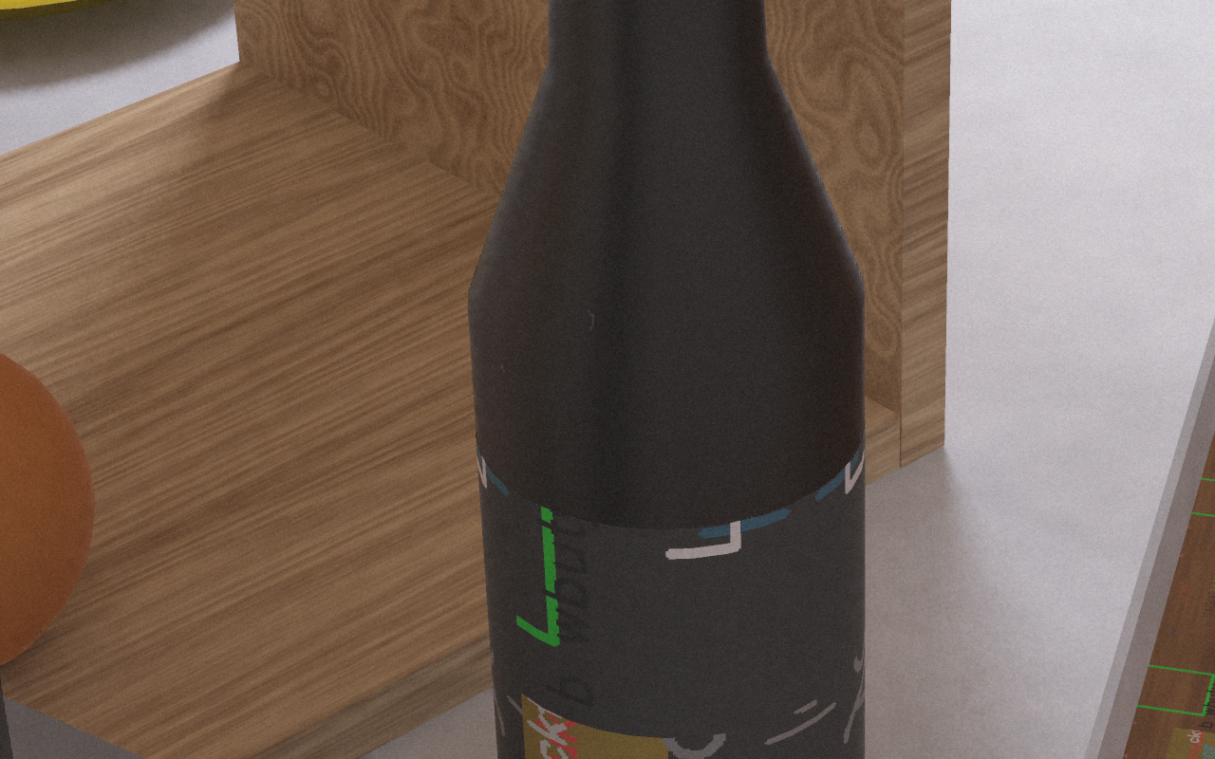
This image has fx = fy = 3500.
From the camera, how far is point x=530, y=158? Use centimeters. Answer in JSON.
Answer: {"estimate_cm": 50.8}
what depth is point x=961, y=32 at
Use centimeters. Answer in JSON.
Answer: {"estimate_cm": 91.1}
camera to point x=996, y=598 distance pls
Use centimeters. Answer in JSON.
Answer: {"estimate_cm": 69.5}
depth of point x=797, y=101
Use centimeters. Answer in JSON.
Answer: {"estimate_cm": 71.6}
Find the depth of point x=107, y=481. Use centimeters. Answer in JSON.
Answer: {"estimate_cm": 71.9}
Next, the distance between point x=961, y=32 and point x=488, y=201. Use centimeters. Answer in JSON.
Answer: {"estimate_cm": 16.1}
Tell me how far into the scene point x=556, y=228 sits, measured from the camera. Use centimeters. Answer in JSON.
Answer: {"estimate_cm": 50.3}
